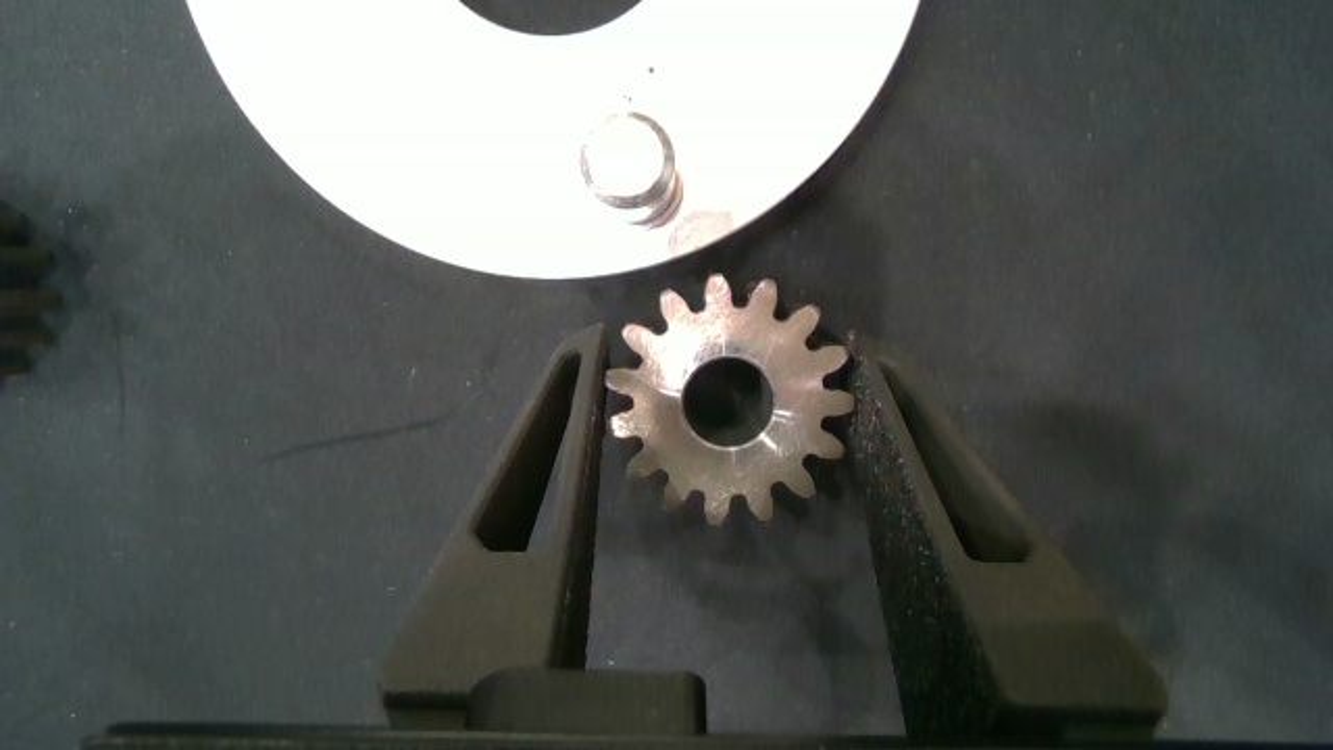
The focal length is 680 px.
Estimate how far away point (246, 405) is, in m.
0.136
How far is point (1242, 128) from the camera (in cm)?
13.0
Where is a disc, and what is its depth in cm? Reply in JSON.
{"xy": [548, 157], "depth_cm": 12.1}
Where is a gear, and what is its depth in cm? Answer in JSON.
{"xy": [734, 334], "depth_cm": 11.8}
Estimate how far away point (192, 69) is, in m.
0.127
